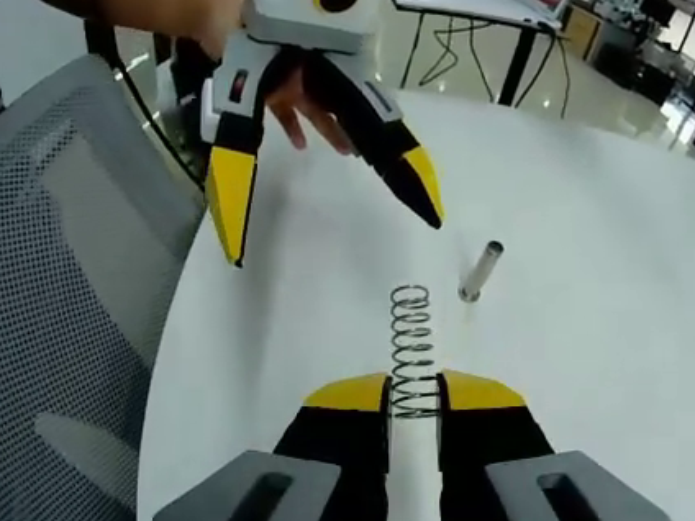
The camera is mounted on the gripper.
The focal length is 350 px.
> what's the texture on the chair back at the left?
a fine grey mesh
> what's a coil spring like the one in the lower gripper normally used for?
It stores energy and pushes back when it's compressed.
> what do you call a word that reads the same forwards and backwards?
It's called a palindrome.
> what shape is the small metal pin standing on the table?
a thin cylinder
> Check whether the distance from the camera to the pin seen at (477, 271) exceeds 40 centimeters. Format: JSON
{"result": false}
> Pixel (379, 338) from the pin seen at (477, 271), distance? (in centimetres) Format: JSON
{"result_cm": 8.2}
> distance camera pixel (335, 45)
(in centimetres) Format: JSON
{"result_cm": 18.4}
